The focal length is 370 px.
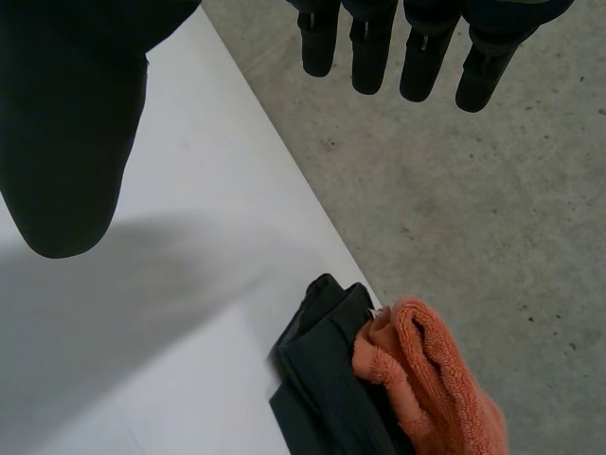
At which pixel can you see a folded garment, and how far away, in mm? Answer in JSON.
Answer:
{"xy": [323, 389], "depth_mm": 270}

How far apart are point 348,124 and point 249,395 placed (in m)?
0.515

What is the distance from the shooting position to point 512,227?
1.988 ft

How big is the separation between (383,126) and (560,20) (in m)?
0.293

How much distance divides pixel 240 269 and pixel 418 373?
16.7 cm

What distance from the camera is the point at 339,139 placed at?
2.204 feet

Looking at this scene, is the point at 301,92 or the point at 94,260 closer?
the point at 94,260

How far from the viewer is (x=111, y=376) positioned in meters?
0.182

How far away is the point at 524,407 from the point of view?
639 mm

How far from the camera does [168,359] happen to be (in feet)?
0.711

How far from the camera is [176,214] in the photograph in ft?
0.969

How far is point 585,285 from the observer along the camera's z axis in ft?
1.922

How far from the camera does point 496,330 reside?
636mm

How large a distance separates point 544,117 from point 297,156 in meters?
0.405

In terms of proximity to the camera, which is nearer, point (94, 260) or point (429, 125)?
point (94, 260)

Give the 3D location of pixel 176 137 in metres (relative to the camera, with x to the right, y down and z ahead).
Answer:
(-0.119, -0.083, 0.359)

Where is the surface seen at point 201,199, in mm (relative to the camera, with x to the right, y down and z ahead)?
(-89, -23, 338)
